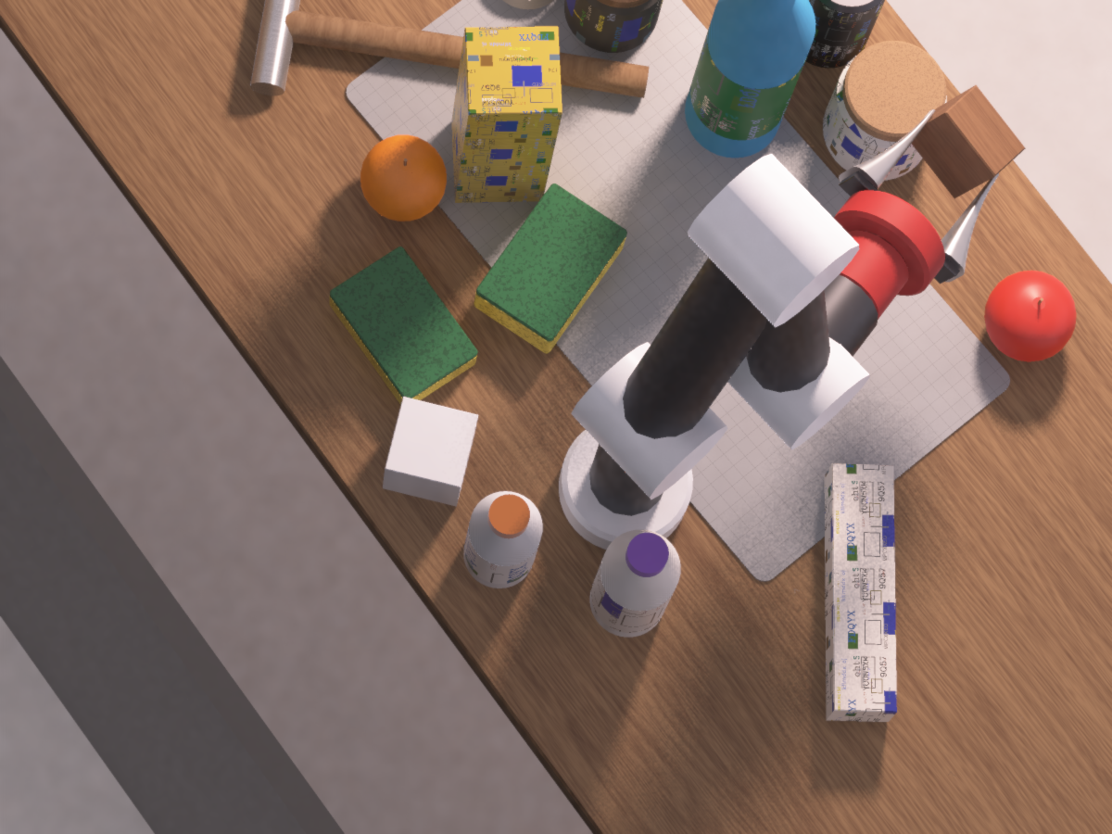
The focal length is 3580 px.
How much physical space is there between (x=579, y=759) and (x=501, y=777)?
0.82m

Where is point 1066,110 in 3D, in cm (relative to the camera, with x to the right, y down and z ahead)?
(52.9, -31.8, 371.3)

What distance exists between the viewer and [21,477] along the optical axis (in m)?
2.50

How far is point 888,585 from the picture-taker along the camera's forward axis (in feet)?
8.77

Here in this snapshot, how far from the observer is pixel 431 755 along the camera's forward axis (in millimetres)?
3477

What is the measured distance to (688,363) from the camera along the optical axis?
2.40m

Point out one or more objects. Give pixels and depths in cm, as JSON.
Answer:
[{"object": "block", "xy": [429, 451], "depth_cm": 265.8}]

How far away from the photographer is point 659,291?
9.071 ft

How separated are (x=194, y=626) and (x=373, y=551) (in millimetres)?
1213

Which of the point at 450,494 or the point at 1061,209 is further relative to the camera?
the point at 1061,209

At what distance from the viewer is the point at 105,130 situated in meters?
2.77

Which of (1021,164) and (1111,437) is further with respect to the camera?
(1021,164)

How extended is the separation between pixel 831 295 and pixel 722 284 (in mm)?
186

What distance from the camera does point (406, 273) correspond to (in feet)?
8.94

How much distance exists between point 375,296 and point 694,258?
9.95 inches

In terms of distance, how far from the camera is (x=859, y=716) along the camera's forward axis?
8.750 feet

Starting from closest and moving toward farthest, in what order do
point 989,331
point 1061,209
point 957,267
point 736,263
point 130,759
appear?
point 736,263 → point 957,267 → point 989,331 → point 130,759 → point 1061,209

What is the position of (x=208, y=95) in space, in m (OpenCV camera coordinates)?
(-0.270, -0.250, 2.782)
